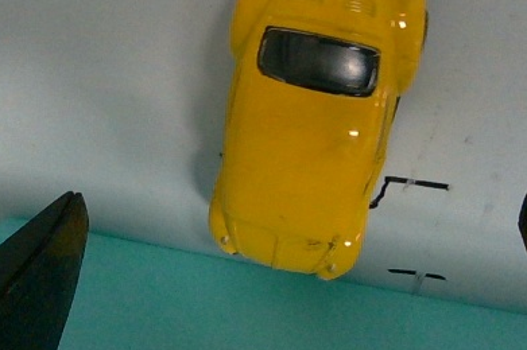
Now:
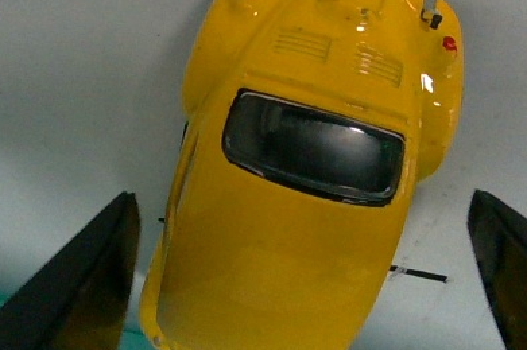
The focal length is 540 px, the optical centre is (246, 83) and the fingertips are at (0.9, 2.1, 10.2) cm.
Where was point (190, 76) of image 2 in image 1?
[234, 26]
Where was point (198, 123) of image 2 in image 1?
[241, 57]
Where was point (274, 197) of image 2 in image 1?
[293, 95]
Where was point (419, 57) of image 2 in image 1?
out of view
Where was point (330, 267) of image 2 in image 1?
[335, 141]
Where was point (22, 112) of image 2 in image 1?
[114, 75]
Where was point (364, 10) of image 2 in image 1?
out of view
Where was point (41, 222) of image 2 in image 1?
[131, 165]
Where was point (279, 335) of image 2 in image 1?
[304, 198]
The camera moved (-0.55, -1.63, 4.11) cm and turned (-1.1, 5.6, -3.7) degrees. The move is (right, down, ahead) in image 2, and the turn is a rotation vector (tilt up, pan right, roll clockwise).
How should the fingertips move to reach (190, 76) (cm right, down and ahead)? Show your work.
Same point in image 1: (234, 26)
Lens distortion: small
Without the rotation = (234, 26) rotated by (1.1, -5.6, 3.7) degrees = (185, 13)
Disparity in y = 13 - 76 = -63 px
Pixels from centre = 13 - 83 = -70 px
Depth = (focal length * move down - pixels from centre * move ahead) / disparity = (540 * (-1.63) - (-70) * 4.11) / (-63) = (-880.2 - (-287.7)) / (-63) = -592.5 / (-63) = 9.4 cm
Right of the camera = (x - centre x) * depth / focal length = (190 - 246) * 9.4 / 540 = -1.0 cm
Down from the camera = (y - centre y) * depth / focal length = (76 - 83) * 9.4 / 540 = -0.1 cm
From the fingertips = (right, down, depth) - fingertips = (-1.0, -0.1, 9.4) - (0.9, 2.1, 10.2) = (-1.9, -2.2, -0.8) cm
Would closing now pinch that exact spot? no
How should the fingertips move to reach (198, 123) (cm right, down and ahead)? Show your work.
Same point in image 1: (241, 57)
Lens distortion: small
Without the rotation = (241, 57) rotated by (1.1, -5.6, 3.7) degrees = (190, 44)
Disparity in y = 44 - 123 = -79 px
Pixels from centre = 44 - 83 = -39 px
Depth = (focal length * move down - pixels from centre * move ahead) / disparity = (540 * (-1.63) - (-39) * 4.11) / (-79) = (-880.2 - (-160.29)) / (-79) = -719.91 / (-79) = 9.1 cm
Right of the camera = (x - centre x) * depth / focal length = (198 - 246) * 9.1 / 540 = -0.8 cm
Down from the camera = (y - centre y) * depth / focal length = (123 - 83) * 9.1 / 540 = 0.7 cm
From the fingertips = (right, down, depth) - fingertips = (-0.8, 0.7, 9.1) - (0.9, 2.1, 10.2) = (-1.7, -1.4, -1.1) cm
Would closing now pinch that exact spot? maybe
